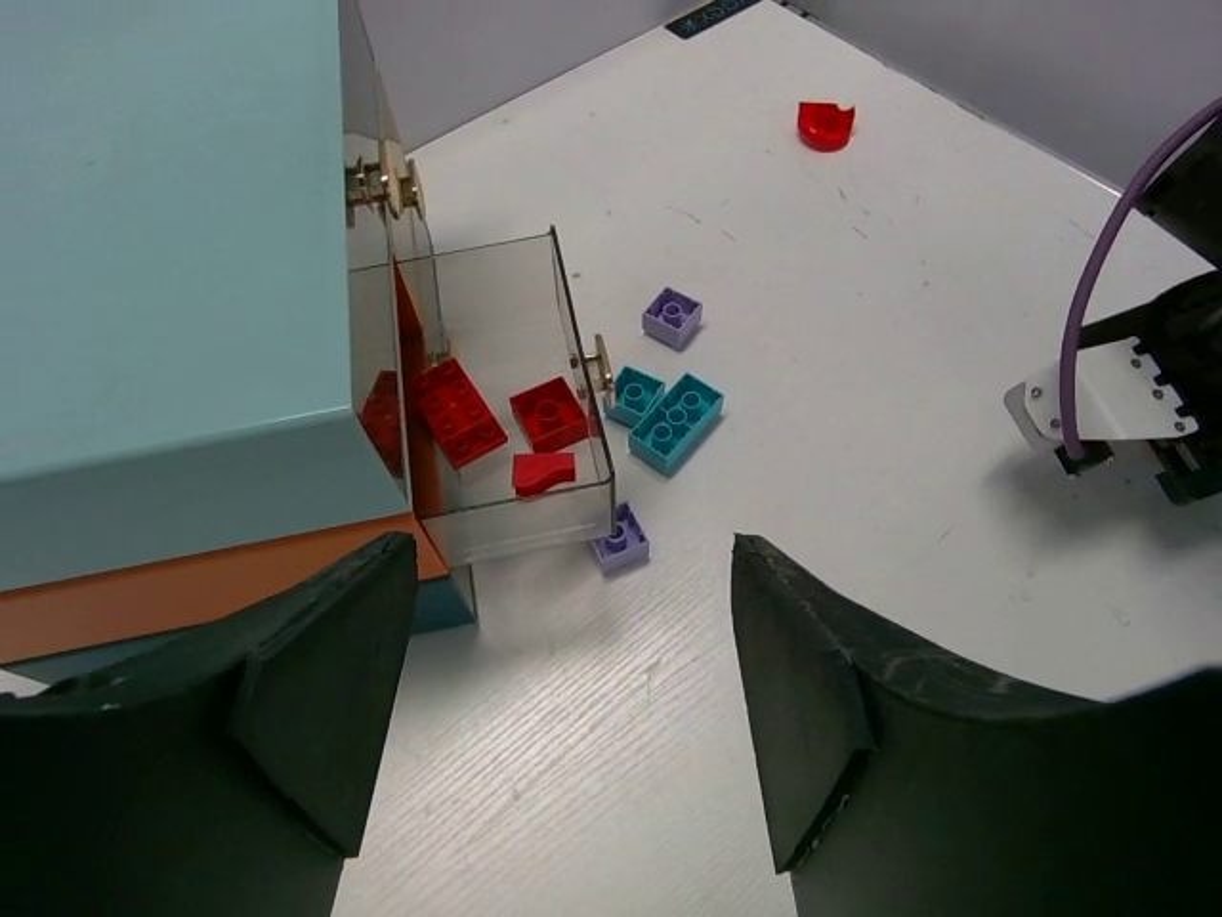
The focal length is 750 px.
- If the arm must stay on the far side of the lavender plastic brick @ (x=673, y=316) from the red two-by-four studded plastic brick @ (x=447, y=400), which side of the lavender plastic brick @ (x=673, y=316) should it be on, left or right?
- right
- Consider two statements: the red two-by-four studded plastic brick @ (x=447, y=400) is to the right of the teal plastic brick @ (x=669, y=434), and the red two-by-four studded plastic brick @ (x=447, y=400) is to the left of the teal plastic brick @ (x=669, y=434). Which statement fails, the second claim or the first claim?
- the first claim
